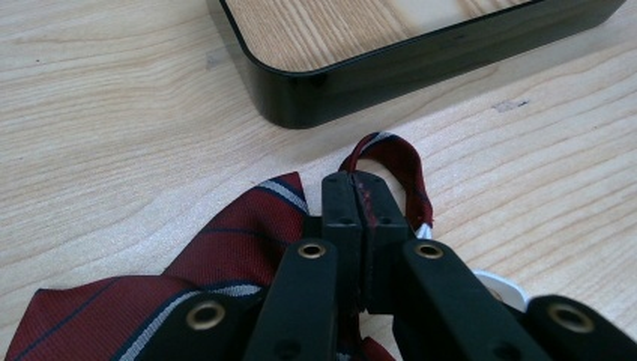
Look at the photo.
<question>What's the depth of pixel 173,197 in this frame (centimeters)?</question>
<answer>11.3</answer>
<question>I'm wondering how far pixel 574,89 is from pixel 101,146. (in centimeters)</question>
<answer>20.1</answer>
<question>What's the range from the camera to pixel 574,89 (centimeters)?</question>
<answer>14.8</answer>
